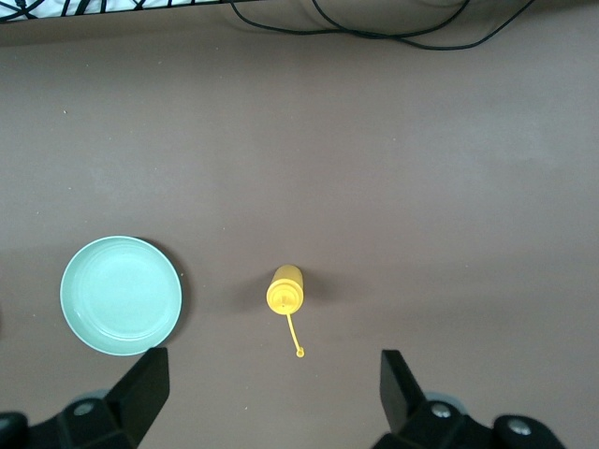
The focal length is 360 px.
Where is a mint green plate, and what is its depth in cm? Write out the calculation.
Position in the image: (122, 285)
Edges: (60, 295), (181, 295)
Span in pixels = 181 − 60 = 121 px
Physical span ≈ 19.7 cm
Depth = focal length × physical span / span in pixels = 360 × 19.7 / 121 = 58.6 cm
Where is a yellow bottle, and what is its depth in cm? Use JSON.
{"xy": [285, 290], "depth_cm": 45.9}
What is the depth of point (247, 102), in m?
0.594
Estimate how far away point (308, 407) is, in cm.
62.3
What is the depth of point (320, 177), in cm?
60.1
